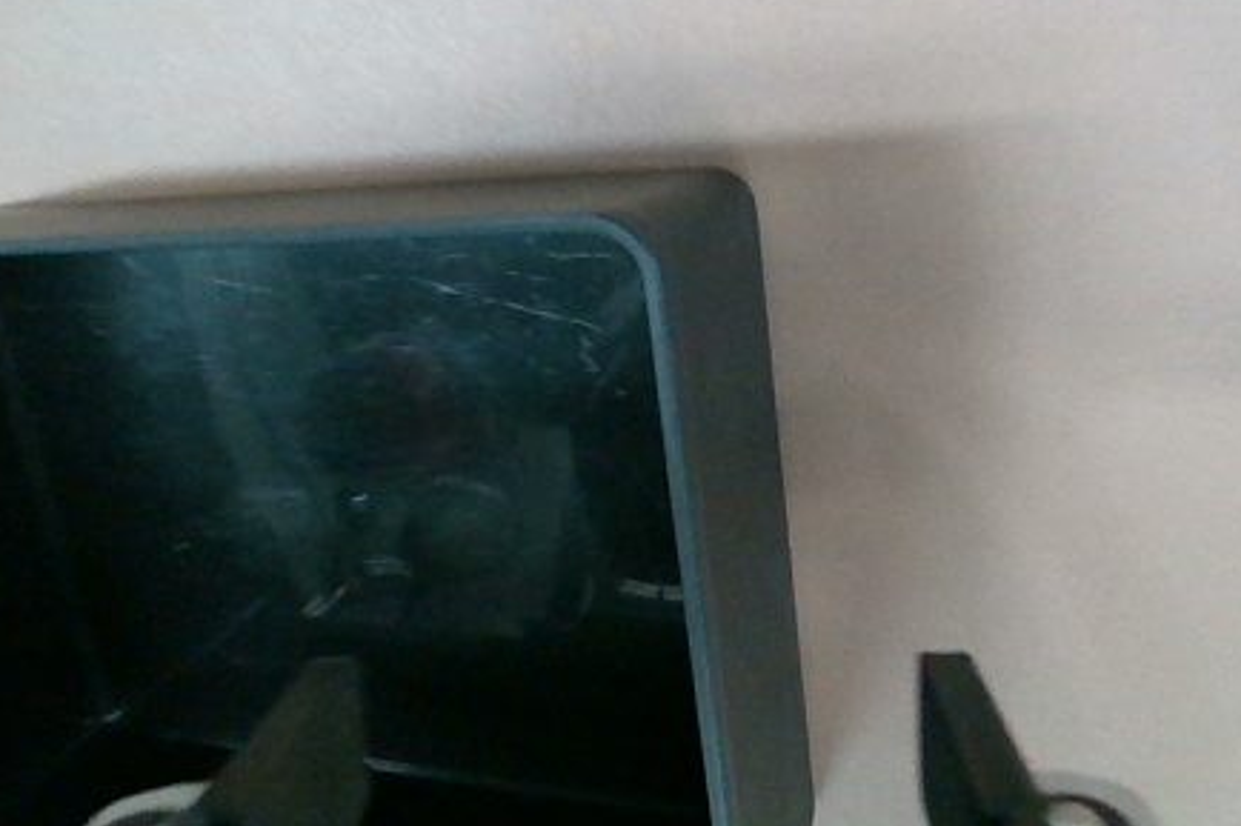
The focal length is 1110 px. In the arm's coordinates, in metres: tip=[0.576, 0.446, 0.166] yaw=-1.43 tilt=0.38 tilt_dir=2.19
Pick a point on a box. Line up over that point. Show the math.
Box: at (130, 458)
Going straight down, the gripper lands at: (861, 344)
Gap right in the image ~ -0.261 m
Gap up in the image ~ -0.067 m
Image right, in the arm's axes = (cos(yaw), sin(yaw)) = (cos(-1.43), sin(-1.43)) = (0.140, -0.990)
Image up, in the arm's axes = (-sin(yaw), cos(yaw)) = (0.990, 0.140)
Move = gap right * image right + gap up * image up = -0.261 * (0.140, -0.990) + (-0.067) * (0.990, 0.140) = (-0.103, 0.249) m
New position = tip + move = (0.576, 0.446) + (-0.103, 0.249) = (0.473, 0.695) m
Distance to move = sqrt((-0.103)**2 + 0.249**2) = 0.269 m
Already lined up (within 0.02 m)? 0.269 >= 0.02, so no
